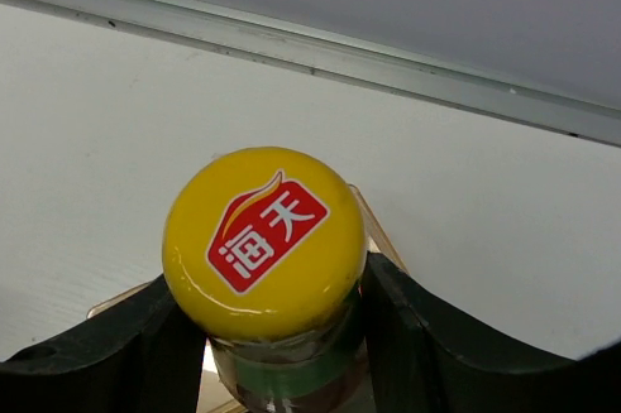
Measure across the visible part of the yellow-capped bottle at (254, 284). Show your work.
Physical span: about 3.5 cm
Edge pixels: (170, 285), (358, 284)
Span in pixels = sqrt((358 - 170)^2 + (285 - 284)^2) = 188 px
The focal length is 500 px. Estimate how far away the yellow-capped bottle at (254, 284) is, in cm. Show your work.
Distance = focal length * physical span / span in pixels = 500 * 3.5 / 188 = 9.3 cm
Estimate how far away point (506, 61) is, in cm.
36.0
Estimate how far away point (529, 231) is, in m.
0.325
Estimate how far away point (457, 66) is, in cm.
38.3
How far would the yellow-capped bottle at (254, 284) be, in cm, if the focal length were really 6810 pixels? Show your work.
Distance = focal length * physical span / span in pixels = 6810 * 3.5 / 188 = 126.8 cm
